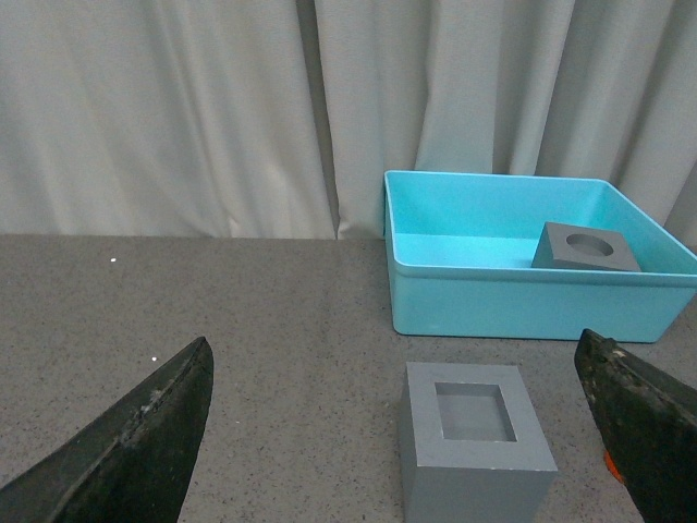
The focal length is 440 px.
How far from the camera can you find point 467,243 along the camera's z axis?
25.66 inches

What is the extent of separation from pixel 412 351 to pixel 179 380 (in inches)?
16.06

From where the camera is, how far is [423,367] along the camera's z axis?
13.61 inches

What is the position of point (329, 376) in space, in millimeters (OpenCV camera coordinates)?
(-19, 109, 437)

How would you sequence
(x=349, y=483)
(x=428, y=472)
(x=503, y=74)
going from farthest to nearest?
(x=503, y=74), (x=349, y=483), (x=428, y=472)

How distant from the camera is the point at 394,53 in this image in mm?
530

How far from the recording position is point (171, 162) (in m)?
0.589

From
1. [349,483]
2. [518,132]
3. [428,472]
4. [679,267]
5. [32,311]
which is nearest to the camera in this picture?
[428,472]

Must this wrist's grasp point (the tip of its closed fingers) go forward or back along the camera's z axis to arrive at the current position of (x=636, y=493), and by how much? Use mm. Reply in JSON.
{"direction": "back", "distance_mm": 20}

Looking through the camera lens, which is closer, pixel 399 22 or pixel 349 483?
pixel 349 483

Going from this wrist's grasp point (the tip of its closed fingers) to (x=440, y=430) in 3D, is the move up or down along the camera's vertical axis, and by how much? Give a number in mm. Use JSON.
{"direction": "down", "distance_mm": 94}

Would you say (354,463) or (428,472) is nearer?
(428,472)

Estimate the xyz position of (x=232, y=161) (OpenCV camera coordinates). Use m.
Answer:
(-0.156, -0.144, 0.588)

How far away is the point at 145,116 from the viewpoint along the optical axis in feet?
1.805

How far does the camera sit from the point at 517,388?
33.2cm

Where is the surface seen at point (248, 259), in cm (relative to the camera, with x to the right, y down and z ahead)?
(-14.0, -1.1, 61.4)

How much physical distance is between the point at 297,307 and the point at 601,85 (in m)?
0.479

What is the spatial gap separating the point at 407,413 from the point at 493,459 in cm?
7.0

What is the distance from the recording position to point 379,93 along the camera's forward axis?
0.547 m

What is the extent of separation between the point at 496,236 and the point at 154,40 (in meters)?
0.531

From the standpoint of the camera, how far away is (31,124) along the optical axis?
55.9 centimetres

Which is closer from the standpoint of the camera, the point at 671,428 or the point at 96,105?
the point at 671,428

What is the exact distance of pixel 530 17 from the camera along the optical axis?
1.675 ft

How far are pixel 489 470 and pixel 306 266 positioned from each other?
0.382 metres

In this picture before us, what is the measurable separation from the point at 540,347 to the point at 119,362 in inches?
17.77

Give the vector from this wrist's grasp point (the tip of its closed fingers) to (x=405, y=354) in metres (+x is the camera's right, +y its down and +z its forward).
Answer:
(0.052, 0.074, 0.364)

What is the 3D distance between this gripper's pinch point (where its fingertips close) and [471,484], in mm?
235
